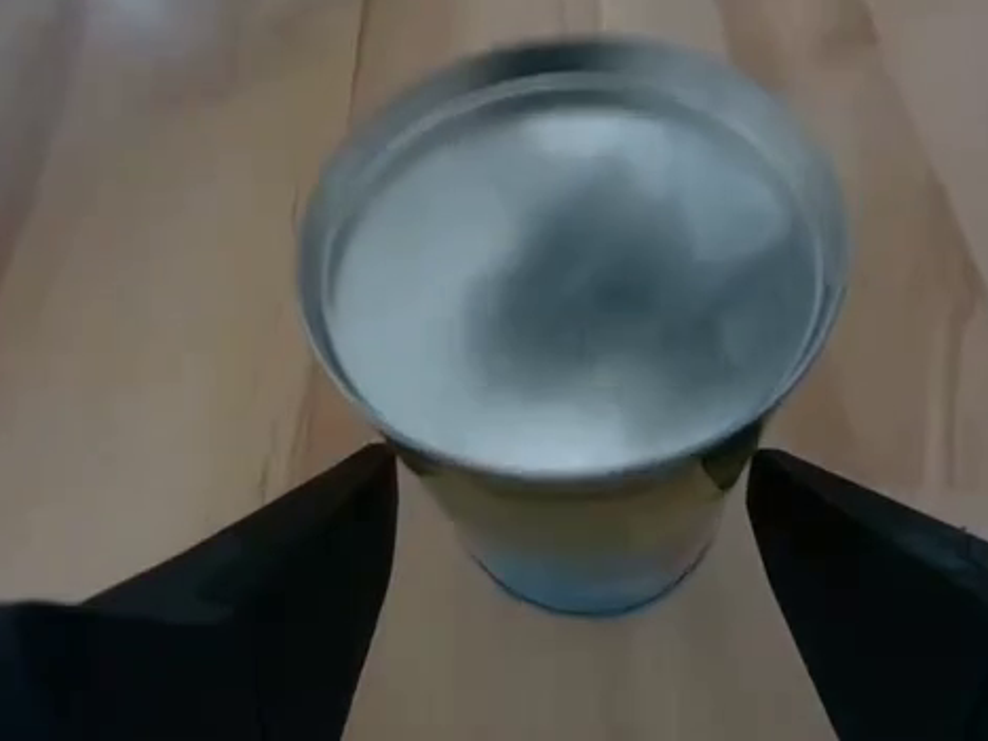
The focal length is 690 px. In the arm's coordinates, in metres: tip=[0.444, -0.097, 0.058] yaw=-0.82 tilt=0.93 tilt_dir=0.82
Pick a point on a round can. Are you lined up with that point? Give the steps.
Round can: pixel (575, 245)
Going straight down, the gripper lands at: (589, 487)
Error right in the picture ≈ -0.001 m
Error up in the picture ≈ 0.018 m
Picture right, in the arm's axes = (cos(yaw), sin(yaw)) = (cos(-0.82), sin(-0.82)) = (0.682, -0.731)
Picture up, in the arm's axes = (-sin(yaw), cos(yaw)) = (0.731, 0.682)
Move = error right × picture right + error up × picture up = -0.001 × (0.682, -0.731) + 0.018 × (0.731, 0.682) = (0.012, 0.013) m
New position = tip + move = (0.444, -0.097) + (0.012, 0.013) = (0.456, -0.084) m
Distance to move = √(0.012² + 0.013²) = 0.018 m
Lined up (within 0.02 m)? 0.018 < 0.02, so yes
